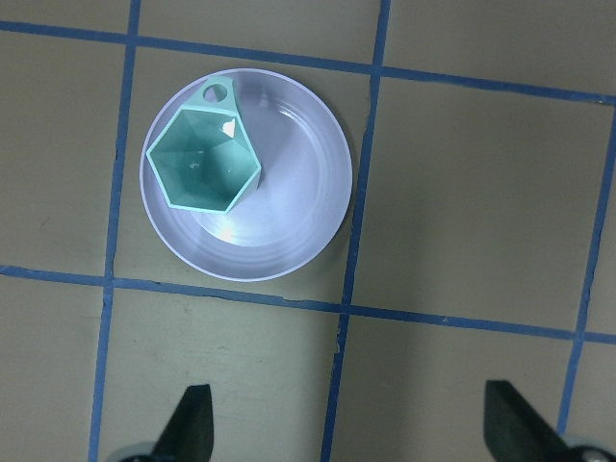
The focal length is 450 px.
how far is the cup near (203, 159) off the gripper line vertically in the hand cam
Answer in centimetres. Positive means up.
9.8
Which direction, left or right, aligns the end effector with the cup near (203, 159)?
left
Estimate the distance from the camera to the cup near (203, 159). Answer in centimetres.
44.0
